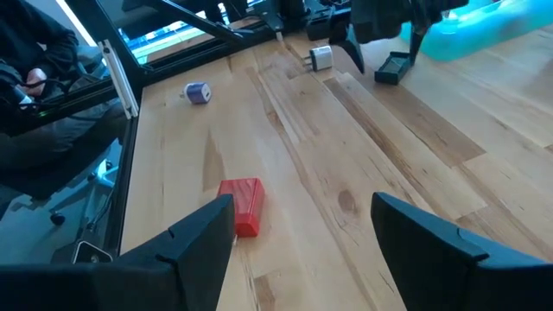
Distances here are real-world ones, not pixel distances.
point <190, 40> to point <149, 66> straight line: 5.4 inches
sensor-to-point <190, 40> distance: 27.0 inches
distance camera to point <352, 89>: 16.3 inches
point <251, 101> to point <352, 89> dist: 6.3 inches
